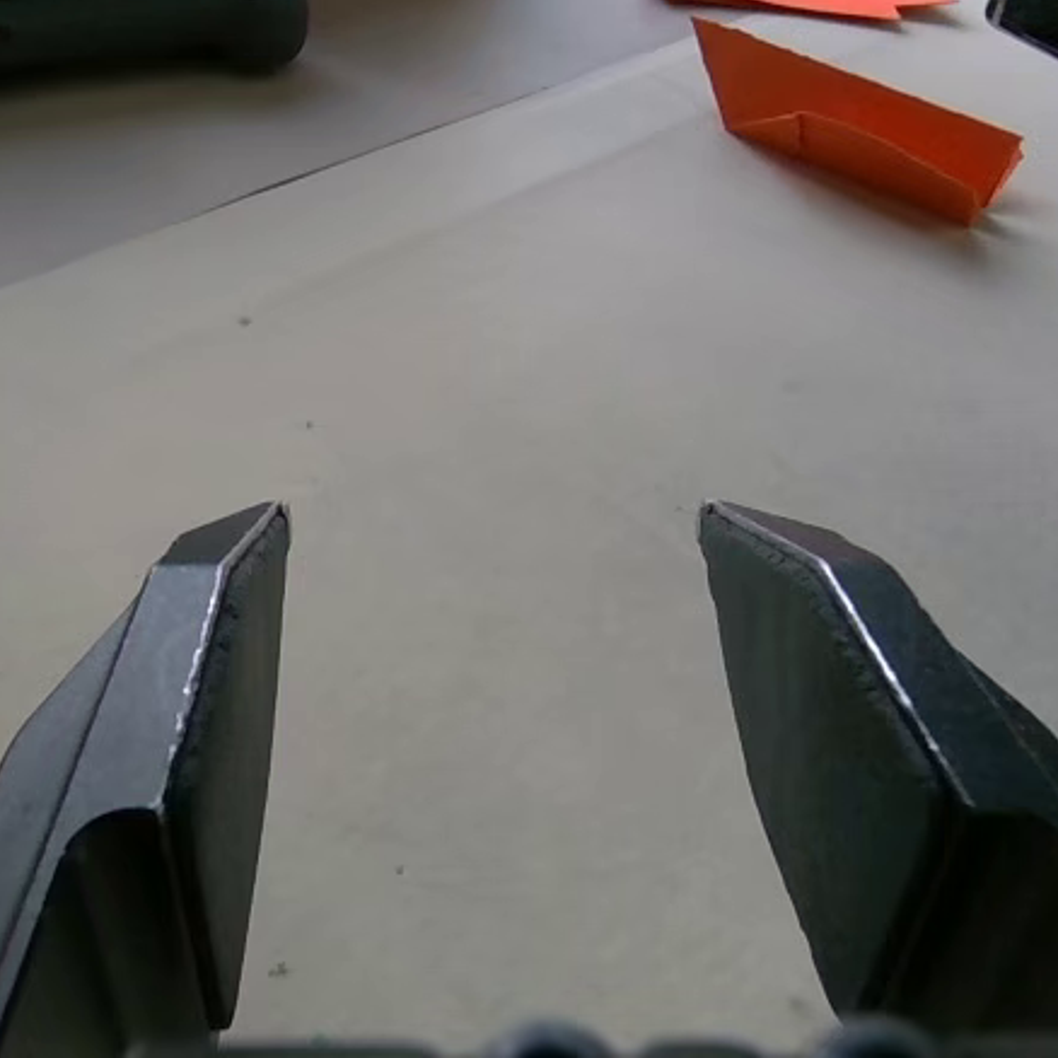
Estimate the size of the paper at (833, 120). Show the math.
True span ≈ 12.6 cm
Edge pixels: (708, 73), (1002, 183)
Span in the image = √((1002 − 708)² + (183 − 73)²) = 314 px
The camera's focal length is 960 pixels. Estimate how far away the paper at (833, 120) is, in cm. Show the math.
Depth = focal length × true span ÷ span in the image = 960 × 12.6 ÷ 314 = 38.5 cm
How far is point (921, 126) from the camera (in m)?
0.368
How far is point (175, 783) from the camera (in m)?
0.060
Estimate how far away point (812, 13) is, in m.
0.519
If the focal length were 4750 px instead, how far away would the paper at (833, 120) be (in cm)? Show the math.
Depth = focal length × true span ÷ span in the image = 4750 × 12.6 ÷ 314 = 190.6 cm
